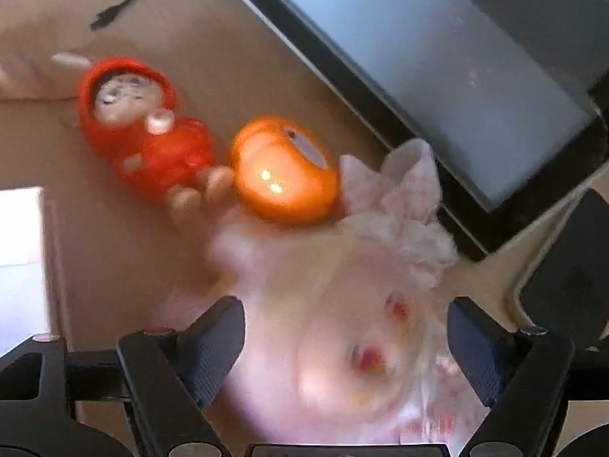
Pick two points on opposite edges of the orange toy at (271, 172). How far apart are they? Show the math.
Real size ~ 4.7 cm
Endpoints: (233, 179), (331, 163)
Apparent size = sqrt((331 - 233)**2 + (179 - 163)**2) = 99 px
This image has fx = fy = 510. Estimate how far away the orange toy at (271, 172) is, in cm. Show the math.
Distance from the camera = focal length * real size / apparent size = 510 * 4.7 / 99 = 24.2 cm
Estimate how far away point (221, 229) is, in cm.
24.5
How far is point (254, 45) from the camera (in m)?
0.328
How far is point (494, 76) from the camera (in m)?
0.234
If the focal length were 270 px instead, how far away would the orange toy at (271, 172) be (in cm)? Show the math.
Distance from the camera = focal length * real size / apparent size = 270 * 4.7 / 99 = 12.8 cm
